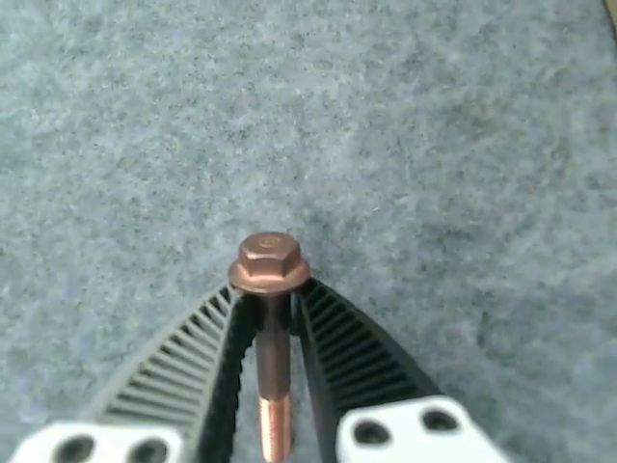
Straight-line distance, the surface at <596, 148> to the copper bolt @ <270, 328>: 13.9 cm.
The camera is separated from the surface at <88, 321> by 16.3 cm.
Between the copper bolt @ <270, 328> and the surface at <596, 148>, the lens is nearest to the copper bolt @ <270, 328>.
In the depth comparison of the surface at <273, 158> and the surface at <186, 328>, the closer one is the surface at <186, 328>.
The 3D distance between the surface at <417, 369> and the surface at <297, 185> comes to 9.7 cm.
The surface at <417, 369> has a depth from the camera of 9.1 cm.
